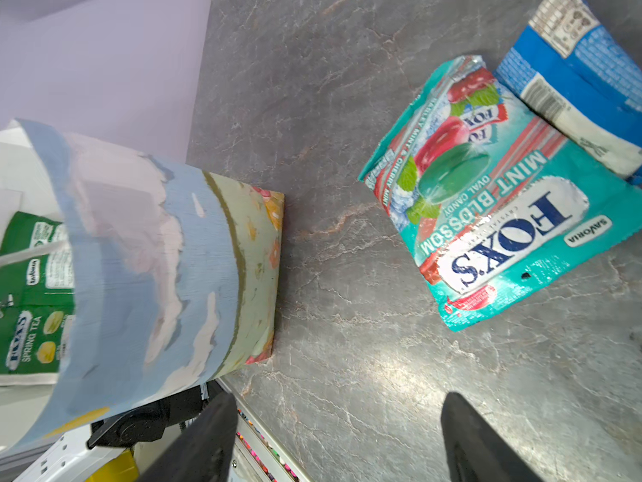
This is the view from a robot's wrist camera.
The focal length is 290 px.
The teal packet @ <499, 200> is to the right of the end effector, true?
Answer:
Yes
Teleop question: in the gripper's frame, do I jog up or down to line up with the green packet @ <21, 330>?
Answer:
Down
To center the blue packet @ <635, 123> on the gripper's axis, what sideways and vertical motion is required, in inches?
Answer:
Right: 6.2in, up: 3.0in
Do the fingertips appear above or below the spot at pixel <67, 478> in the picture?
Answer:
Above
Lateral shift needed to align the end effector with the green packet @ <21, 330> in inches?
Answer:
Left: 10.3in
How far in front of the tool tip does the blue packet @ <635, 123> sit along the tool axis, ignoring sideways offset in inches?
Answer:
4.0in
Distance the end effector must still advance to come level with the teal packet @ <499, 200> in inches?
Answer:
4.8in
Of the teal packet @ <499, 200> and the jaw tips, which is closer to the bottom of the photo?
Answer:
The jaw tips
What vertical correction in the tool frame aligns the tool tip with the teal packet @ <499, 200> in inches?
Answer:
Up: 1.1in
